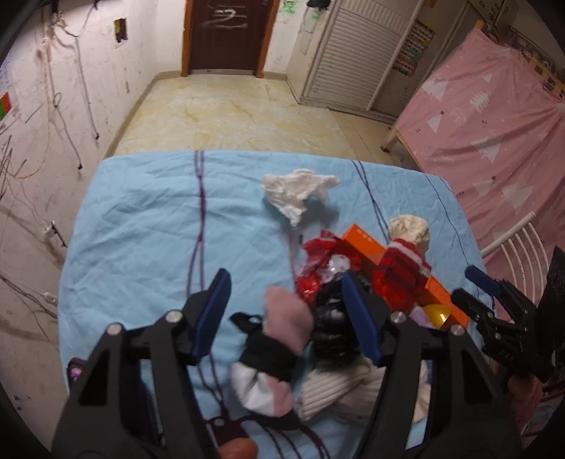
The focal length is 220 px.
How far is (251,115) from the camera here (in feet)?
5.129

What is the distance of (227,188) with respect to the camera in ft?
0.698

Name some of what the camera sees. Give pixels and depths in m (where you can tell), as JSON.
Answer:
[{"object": "pink curtain", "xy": [494, 141]}, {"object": "tissue", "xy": [298, 192], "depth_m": 0.202}]

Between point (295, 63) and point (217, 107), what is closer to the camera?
point (217, 107)

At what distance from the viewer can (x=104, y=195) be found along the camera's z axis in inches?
6.64

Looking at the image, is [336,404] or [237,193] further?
[237,193]

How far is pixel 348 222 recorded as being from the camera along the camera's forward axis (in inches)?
9.02

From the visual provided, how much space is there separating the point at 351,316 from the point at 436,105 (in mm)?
1742

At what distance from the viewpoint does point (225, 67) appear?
1.861 meters

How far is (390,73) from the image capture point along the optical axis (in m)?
1.608

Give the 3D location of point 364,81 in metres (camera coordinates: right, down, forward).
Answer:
(0.754, -1.354, 1.659)

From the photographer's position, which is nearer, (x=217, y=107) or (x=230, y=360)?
(x=230, y=360)

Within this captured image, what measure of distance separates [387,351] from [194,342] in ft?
0.224

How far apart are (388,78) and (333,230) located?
228.1cm

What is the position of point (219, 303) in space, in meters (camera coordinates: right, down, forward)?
(-0.031, 0.038, 0.093)

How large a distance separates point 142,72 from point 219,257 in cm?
211.3

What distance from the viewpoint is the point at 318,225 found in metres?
0.217

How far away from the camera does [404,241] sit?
0.151 meters
